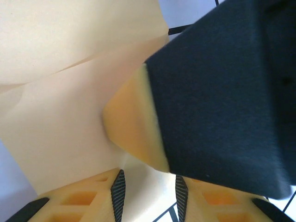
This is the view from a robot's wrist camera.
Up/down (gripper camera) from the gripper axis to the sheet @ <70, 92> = up
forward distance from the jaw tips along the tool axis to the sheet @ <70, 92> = 0.9 centimeters
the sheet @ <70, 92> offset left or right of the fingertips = left 3.7 centimeters
